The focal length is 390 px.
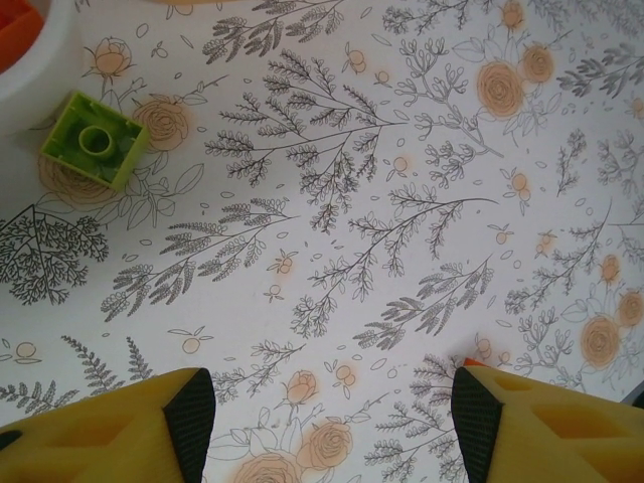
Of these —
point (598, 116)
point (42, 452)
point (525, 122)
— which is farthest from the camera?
point (598, 116)

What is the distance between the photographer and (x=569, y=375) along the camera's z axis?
0.933 feet

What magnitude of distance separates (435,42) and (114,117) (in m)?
0.199

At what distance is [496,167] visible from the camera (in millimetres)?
267

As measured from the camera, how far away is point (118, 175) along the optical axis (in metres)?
0.175

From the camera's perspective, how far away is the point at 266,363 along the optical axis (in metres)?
0.216

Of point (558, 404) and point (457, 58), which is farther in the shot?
point (457, 58)

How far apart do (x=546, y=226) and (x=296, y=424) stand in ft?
0.715

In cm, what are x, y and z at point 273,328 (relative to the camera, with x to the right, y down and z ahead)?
(-2.9, 4.8, 21.7)

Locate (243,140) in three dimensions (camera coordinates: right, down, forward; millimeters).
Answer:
(-45, -56, 214)

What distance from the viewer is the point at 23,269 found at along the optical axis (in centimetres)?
18.1

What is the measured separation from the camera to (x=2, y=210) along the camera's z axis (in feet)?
0.588

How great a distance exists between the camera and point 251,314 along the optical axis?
21.4 cm

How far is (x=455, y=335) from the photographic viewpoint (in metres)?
0.254

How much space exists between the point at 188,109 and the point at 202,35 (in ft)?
0.135

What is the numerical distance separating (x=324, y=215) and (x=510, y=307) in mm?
147

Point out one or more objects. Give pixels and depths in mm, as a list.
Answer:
- green brick (94, 138): 175 mm

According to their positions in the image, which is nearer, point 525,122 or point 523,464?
point 523,464
